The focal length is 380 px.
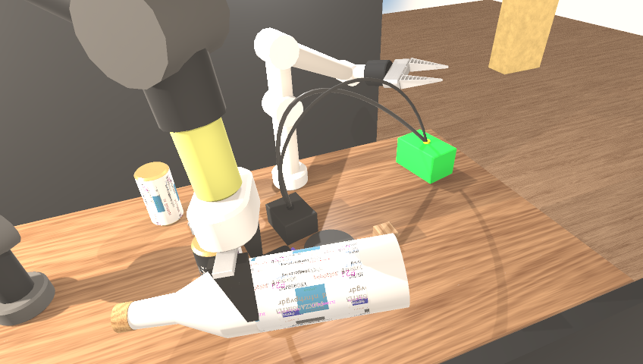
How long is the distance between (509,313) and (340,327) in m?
0.264

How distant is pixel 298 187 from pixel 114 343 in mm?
458

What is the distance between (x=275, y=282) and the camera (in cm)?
36.6

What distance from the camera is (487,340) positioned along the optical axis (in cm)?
55.8

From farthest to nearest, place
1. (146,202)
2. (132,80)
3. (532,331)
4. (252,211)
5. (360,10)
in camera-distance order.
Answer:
(360,10) > (146,202) > (532,331) > (252,211) > (132,80)

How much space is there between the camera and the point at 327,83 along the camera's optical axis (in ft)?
4.188

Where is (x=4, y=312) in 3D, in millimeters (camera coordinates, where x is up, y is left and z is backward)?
(-204, 495, -596)

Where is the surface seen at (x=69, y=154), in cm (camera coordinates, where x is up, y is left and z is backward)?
(8.0, 73.3, -110.8)

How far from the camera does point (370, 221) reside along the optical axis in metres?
0.781

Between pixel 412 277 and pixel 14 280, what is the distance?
64.1 cm

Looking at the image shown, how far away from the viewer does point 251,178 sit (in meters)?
0.343

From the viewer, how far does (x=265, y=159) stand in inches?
53.14

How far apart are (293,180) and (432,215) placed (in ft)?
1.015

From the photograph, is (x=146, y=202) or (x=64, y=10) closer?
(x=64, y=10)

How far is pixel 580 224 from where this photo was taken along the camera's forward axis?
69.95 inches

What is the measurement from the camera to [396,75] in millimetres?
1057

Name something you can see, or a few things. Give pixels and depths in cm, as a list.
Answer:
- bottle (286, 291): 36.3 cm
- can (159, 192): 74.8 cm

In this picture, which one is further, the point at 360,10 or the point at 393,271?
the point at 360,10
